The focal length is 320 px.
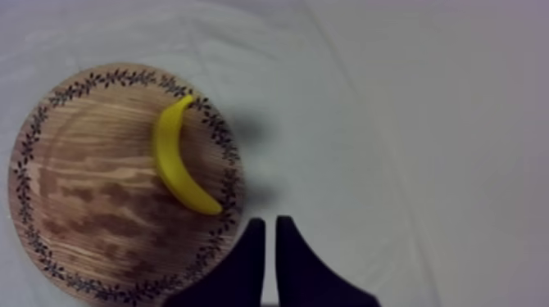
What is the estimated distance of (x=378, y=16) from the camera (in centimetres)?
39.4

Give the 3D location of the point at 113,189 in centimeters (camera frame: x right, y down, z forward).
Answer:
(-19.0, 4.2, 34.2)

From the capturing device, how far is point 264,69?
432 mm

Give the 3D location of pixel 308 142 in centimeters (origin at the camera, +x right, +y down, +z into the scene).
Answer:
(4.7, -1.6, 43.6)

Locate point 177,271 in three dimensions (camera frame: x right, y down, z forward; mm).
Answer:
(-114, 138, 344)

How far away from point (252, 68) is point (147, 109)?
5.98 inches

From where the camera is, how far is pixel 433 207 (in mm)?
446

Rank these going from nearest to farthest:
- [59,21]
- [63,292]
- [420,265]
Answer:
[63,292] → [59,21] → [420,265]

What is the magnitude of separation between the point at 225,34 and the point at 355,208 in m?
0.308

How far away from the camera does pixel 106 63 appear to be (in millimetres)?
359

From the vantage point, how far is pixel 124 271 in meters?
0.325

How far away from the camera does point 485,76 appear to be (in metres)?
0.309

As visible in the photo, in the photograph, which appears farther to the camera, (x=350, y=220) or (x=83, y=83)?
(x=350, y=220)

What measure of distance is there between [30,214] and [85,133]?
12.3 centimetres

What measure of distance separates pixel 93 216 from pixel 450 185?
1.537ft

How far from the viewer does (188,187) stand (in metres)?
0.341

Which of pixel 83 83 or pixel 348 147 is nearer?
pixel 83 83

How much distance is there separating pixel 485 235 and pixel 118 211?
19.07 inches

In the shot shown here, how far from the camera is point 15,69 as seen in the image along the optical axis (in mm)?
311

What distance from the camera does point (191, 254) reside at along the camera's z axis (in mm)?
354

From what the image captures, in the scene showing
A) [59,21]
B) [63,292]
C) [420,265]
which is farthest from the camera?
[420,265]

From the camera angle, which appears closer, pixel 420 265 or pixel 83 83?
pixel 83 83

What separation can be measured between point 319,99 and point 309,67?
51mm
